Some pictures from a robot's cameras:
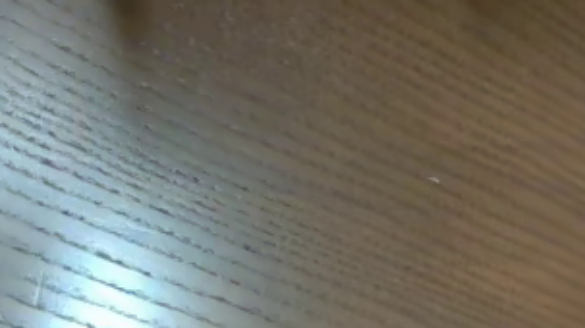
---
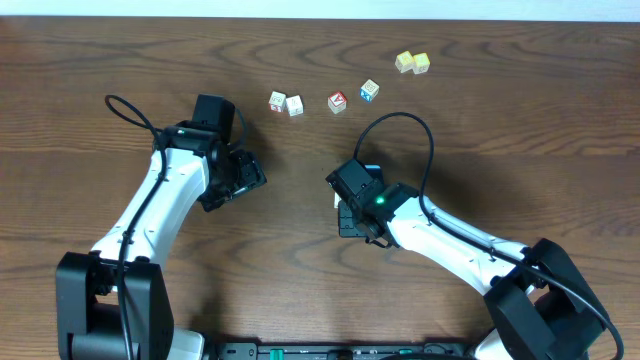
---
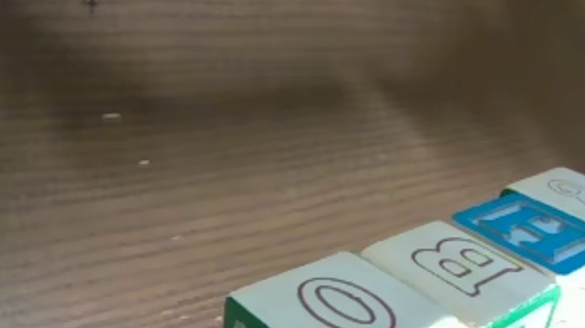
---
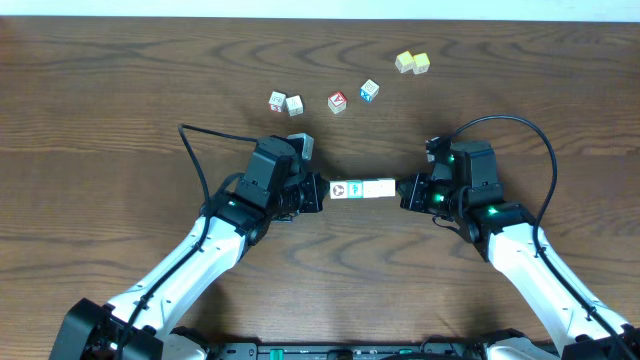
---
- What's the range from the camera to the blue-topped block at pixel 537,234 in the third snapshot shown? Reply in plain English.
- Around 139 mm.
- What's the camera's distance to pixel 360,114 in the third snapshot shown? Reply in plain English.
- Roughly 260 mm.
